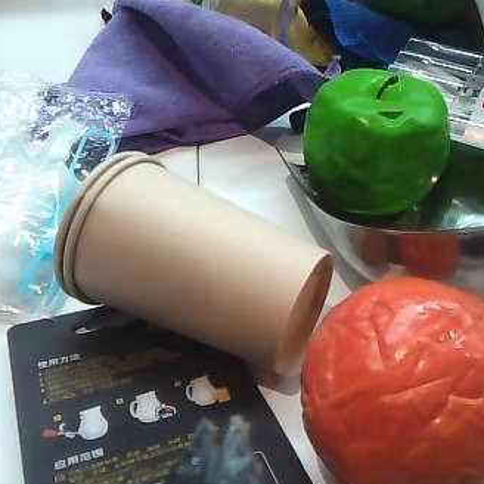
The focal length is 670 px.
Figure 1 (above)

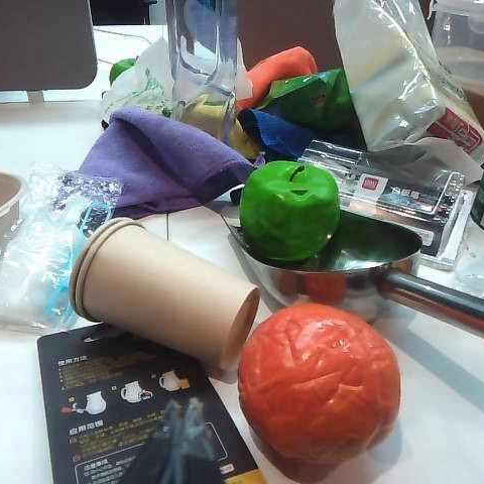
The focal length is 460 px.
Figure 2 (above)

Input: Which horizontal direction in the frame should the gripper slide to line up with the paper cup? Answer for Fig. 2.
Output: left
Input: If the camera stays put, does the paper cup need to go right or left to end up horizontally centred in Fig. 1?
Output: right
